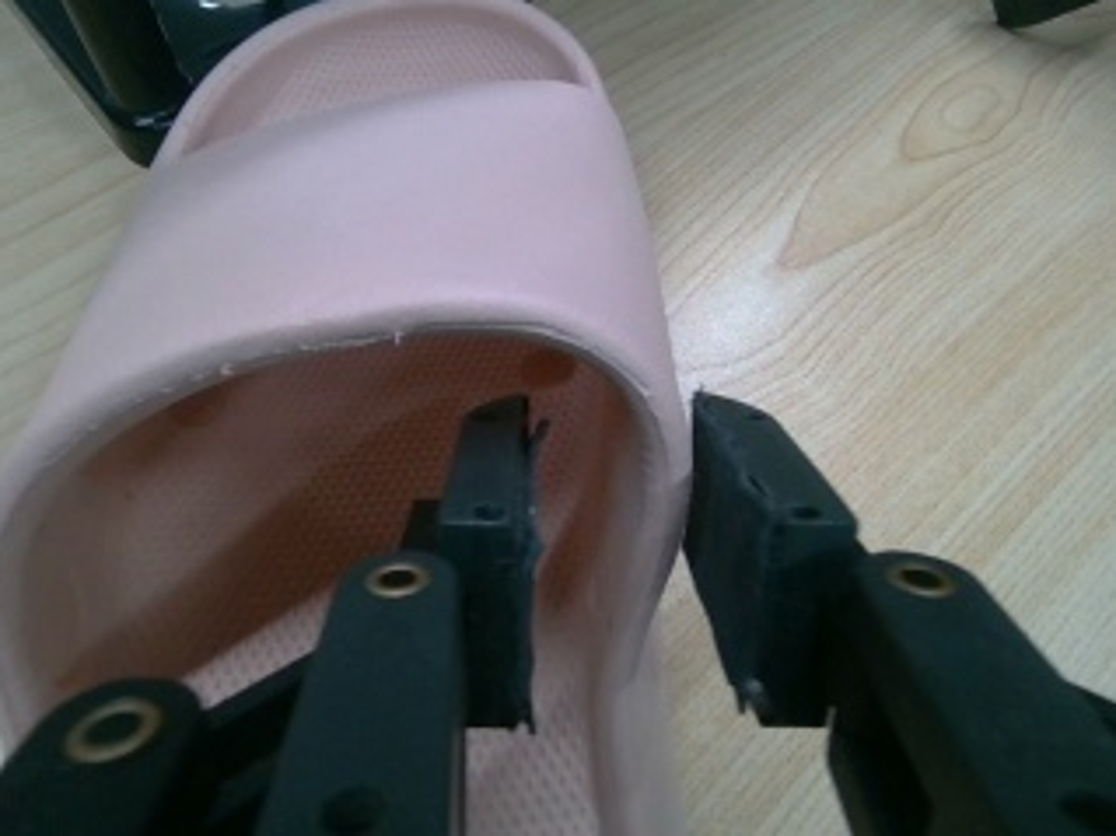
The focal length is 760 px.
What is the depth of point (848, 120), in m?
0.21
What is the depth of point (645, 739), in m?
0.12
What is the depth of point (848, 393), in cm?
16.7
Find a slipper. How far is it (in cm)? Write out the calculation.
Position in the image: (386, 264)
Opposite edges: (40, 405), (683, 418)
Size in pixels = sqrt((683 - 40)^2 + (418 - 405)^2) = 643 px
True size: about 7.1 cm
Distance from the camera = focal length * true size / size in pixels = 760 * 7.1 / 643 = 8.4 cm
